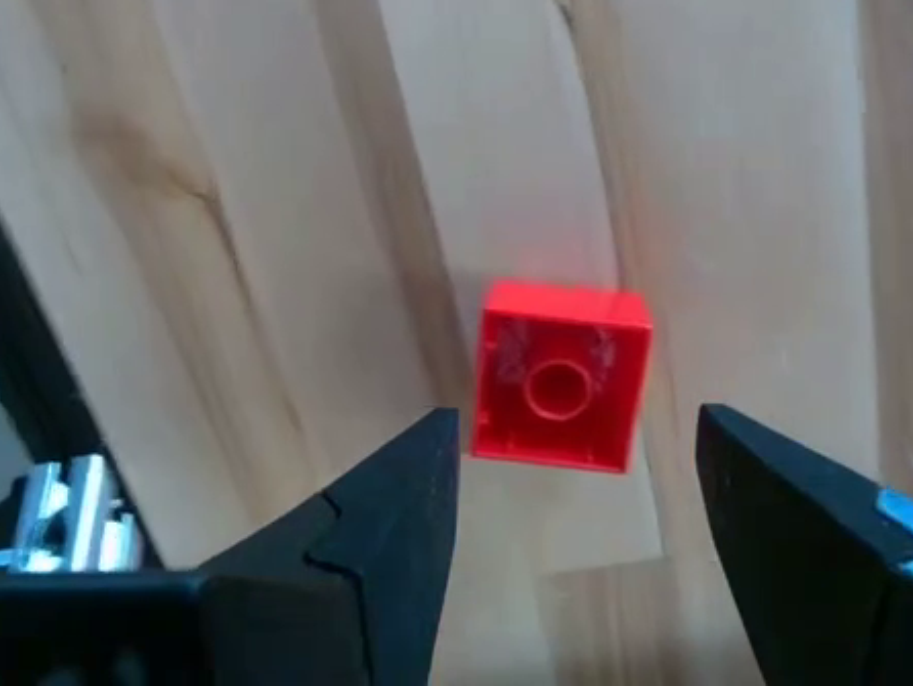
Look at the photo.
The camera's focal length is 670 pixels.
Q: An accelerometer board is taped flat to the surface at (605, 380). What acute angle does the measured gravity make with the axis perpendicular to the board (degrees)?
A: 5
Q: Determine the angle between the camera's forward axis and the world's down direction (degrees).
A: 23
